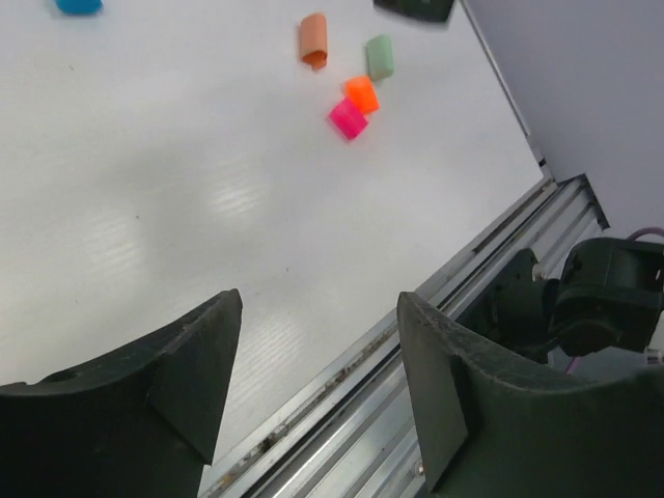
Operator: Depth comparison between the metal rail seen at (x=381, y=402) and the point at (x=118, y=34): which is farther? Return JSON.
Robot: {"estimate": "metal rail seen at (x=381, y=402)"}
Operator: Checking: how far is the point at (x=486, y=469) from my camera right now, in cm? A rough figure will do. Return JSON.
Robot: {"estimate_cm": 7}
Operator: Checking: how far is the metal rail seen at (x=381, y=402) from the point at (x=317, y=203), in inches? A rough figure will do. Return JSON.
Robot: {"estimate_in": 7}
